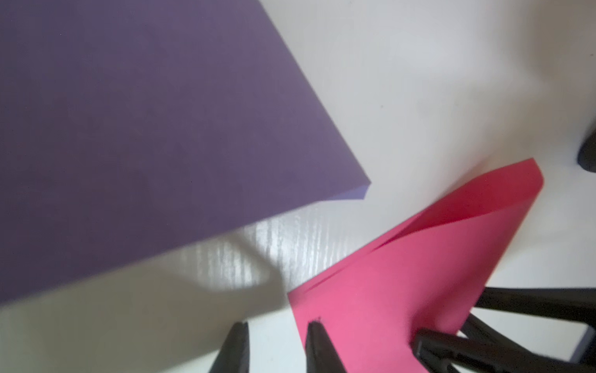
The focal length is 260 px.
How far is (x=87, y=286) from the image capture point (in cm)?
6.9

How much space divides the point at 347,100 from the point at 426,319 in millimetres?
131

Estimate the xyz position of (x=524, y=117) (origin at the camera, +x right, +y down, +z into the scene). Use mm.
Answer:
(118, -34, 147)

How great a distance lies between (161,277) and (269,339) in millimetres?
53

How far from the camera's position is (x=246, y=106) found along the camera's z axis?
77mm

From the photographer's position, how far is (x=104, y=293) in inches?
2.80

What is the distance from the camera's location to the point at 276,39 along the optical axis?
7.4cm

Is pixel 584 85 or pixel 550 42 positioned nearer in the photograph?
pixel 550 42

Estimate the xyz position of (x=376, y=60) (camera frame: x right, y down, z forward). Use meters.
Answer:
(0.026, -0.040, 0.091)

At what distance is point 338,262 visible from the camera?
0.373ft

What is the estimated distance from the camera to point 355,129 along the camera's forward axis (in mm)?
96

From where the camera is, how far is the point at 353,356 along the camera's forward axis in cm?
13.5

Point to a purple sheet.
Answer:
(107,117)

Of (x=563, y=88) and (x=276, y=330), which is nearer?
(x=276, y=330)

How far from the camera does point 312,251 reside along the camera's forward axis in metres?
0.10

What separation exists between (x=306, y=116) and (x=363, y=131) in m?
0.02

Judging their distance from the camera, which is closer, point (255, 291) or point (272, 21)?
point (272, 21)

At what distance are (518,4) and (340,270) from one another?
0.421 ft
